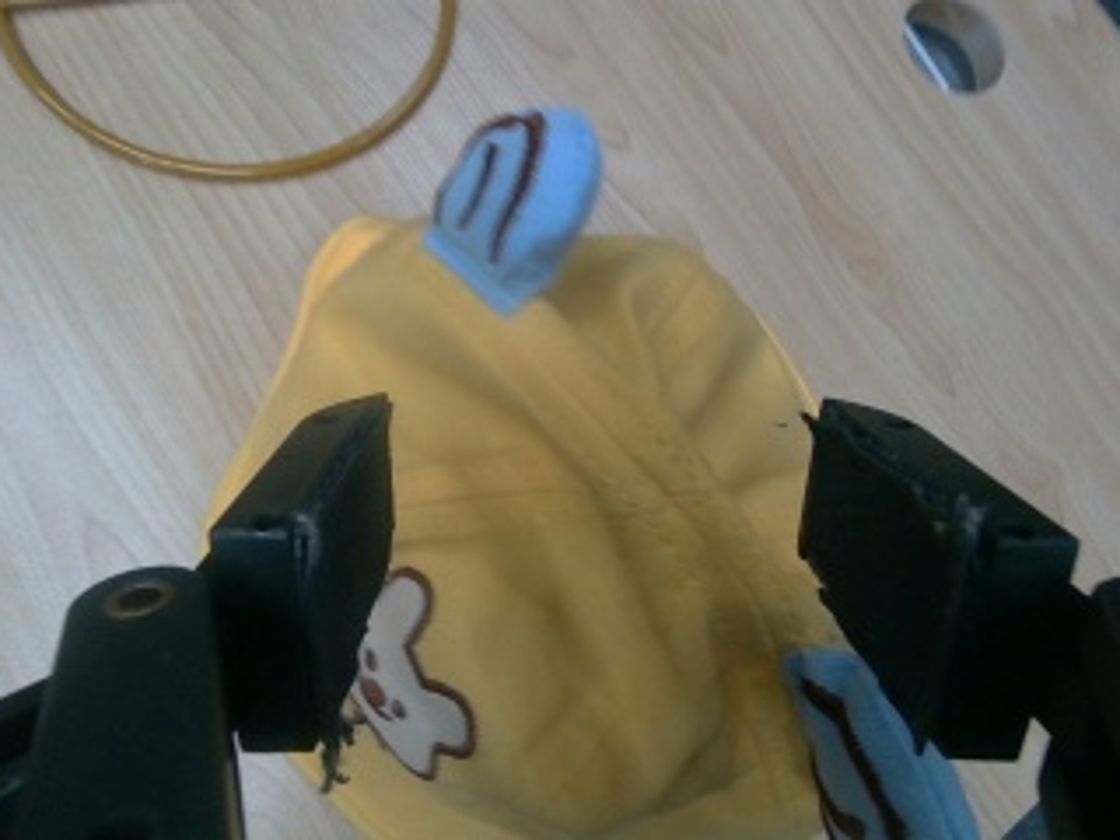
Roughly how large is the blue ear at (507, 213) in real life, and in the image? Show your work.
Physical size ≈ 3.4 cm
Edges: (470, 282), (564, 110)
Size in the image = √((564 - 470)² + (282 - 110)²) = 196 px
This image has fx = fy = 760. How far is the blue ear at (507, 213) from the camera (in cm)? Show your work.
Distance from the camera = focal length · physical size / size in the image = 760 · 3.4 / 196 = 13.2 cm
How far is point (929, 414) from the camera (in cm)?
28.7
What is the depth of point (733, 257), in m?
0.287
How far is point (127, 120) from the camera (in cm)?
25.6
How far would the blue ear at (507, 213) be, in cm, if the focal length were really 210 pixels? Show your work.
Distance from the camera = focal length · physical size / size in the image = 210 · 3.4 / 196 = 3.6 cm
